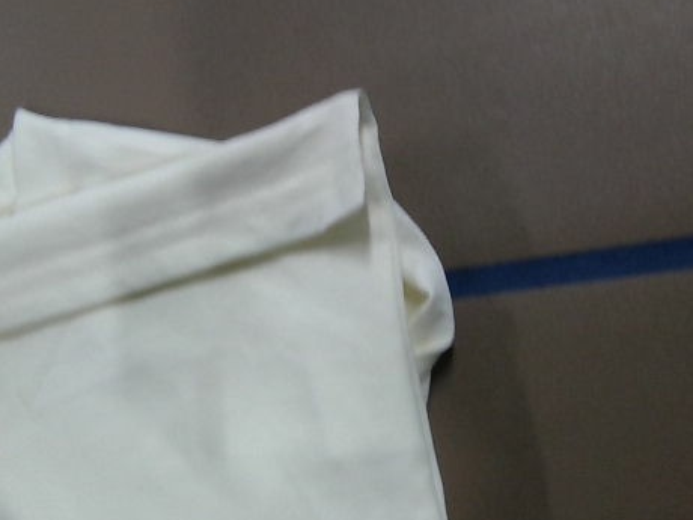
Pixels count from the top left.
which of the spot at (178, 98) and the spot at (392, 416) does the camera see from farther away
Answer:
the spot at (178, 98)
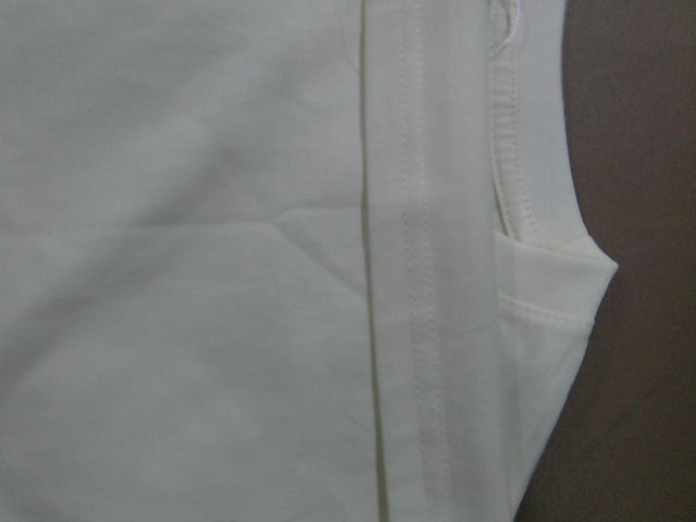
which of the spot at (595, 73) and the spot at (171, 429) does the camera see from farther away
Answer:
the spot at (595, 73)
